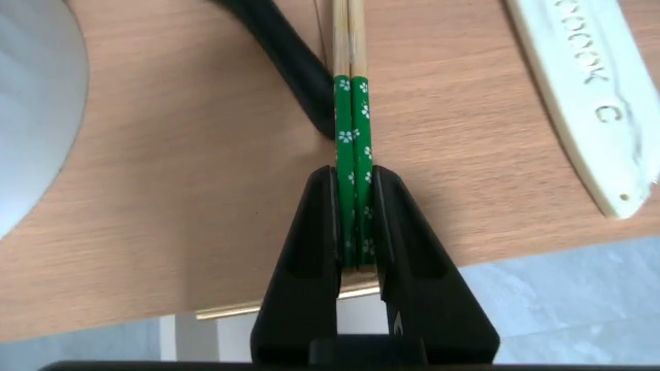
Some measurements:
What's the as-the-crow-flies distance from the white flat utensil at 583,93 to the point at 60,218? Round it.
It comes to 10 inches.

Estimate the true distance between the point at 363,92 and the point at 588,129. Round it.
Somewhere around 4 inches.

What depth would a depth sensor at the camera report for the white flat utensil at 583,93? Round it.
It's roughly 6 inches from the lens.

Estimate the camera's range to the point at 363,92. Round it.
Roughly 6 inches.

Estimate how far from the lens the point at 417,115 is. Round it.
It's about 7 inches away.

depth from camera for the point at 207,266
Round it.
It's roughly 6 inches from the lens.

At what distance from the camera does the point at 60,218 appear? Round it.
Roughly 6 inches from the viewpoint.

